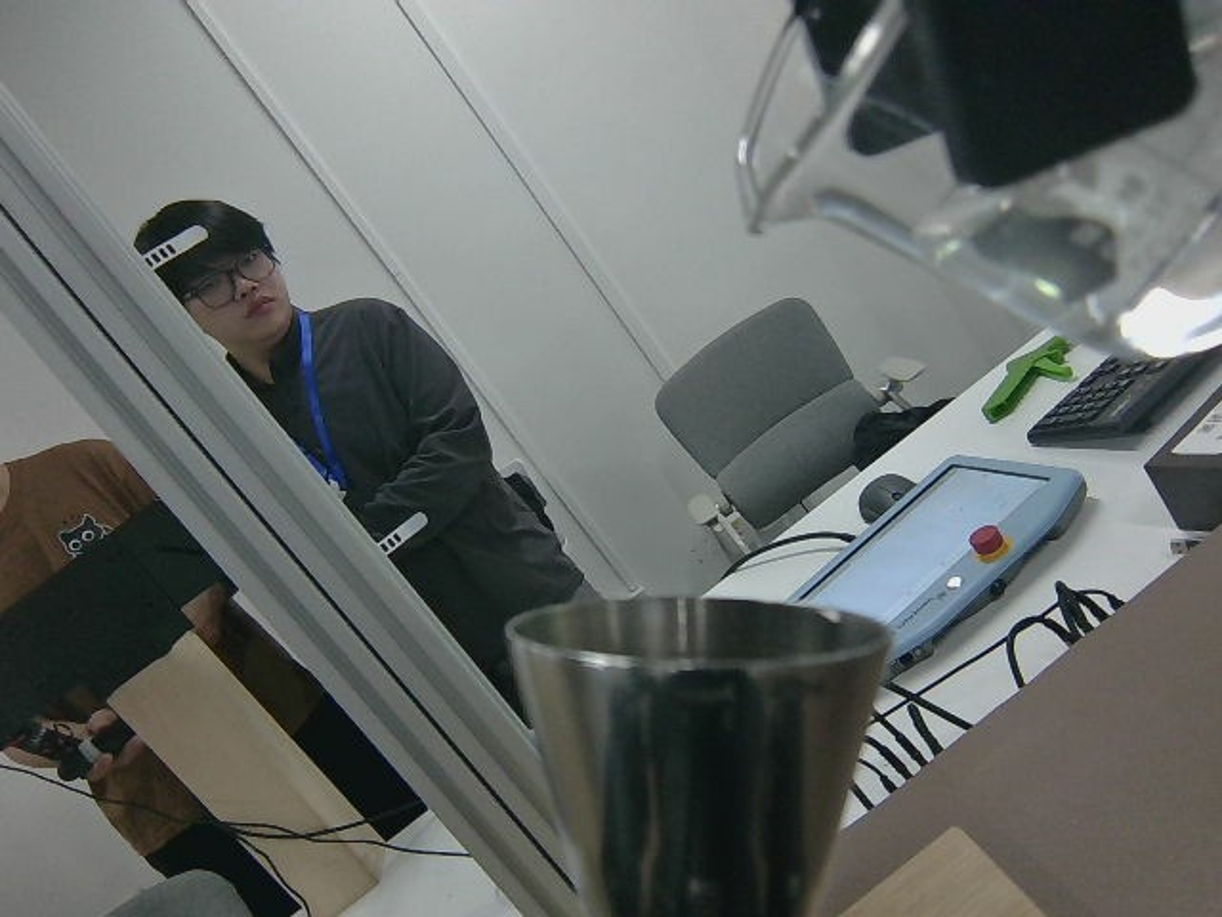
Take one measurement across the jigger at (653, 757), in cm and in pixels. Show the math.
True size ~ 8.8 cm
Edge pixels: (543, 757), (856, 757)
Size in the image = 856 - 543 = 313 px
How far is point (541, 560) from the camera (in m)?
1.523
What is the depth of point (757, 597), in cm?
112.4
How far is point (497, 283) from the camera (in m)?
2.339
